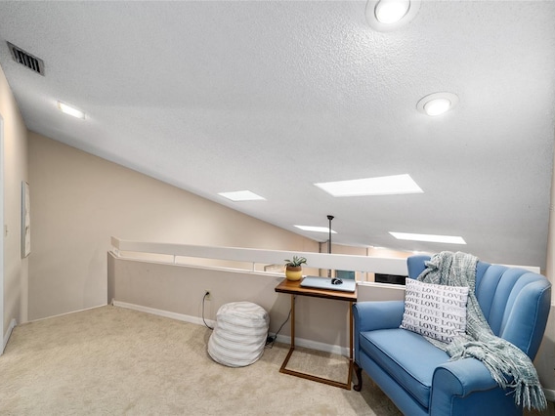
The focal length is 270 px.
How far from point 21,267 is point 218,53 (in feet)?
12.7

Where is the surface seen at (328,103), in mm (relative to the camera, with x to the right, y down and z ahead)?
(334, -688, 1774)

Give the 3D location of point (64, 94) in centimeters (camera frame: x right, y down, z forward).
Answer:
(-198, -106, 246)

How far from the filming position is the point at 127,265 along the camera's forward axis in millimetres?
3572

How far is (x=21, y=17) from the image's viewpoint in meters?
1.64

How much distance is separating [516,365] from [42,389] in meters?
2.91

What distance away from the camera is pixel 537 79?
1.33 metres

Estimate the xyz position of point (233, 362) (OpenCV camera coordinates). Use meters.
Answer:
(-0.36, 1.26, 2.18)

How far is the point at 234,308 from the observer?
2.43 meters

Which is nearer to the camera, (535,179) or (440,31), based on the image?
(440,31)

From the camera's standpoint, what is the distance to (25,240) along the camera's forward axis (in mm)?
3261

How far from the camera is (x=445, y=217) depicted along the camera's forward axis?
332cm

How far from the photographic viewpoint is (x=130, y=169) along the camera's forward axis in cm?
482

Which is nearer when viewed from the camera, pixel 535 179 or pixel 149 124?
pixel 535 179

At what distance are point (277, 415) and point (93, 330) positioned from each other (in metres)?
2.32

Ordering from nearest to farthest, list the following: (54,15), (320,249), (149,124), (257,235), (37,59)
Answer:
1. (54,15)
2. (37,59)
3. (149,124)
4. (257,235)
5. (320,249)

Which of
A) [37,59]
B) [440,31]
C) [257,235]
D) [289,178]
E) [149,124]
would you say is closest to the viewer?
[440,31]

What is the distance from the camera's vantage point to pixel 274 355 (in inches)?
92.9

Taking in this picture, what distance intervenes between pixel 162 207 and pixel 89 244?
1.38 metres

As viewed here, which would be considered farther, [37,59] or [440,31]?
[37,59]

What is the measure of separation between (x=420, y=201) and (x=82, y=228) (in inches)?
193

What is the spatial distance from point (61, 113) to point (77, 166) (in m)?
1.52

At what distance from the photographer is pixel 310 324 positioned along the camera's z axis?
249 cm
